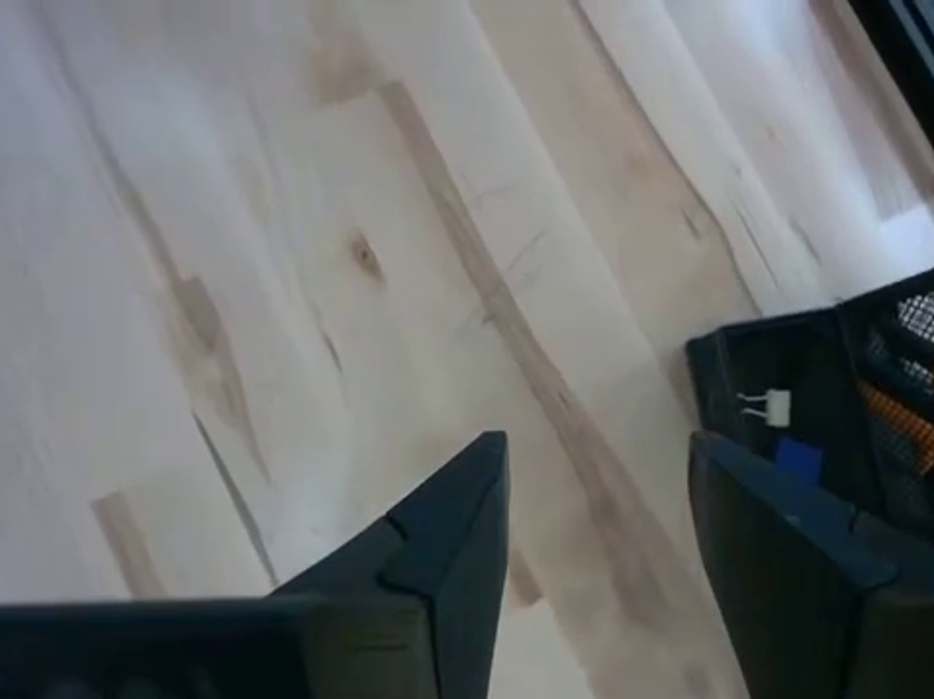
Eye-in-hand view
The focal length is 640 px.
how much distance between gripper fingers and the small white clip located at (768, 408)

About 18.4 cm

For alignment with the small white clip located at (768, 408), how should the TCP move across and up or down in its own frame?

Right by 8.2 cm, down by 6.4 cm

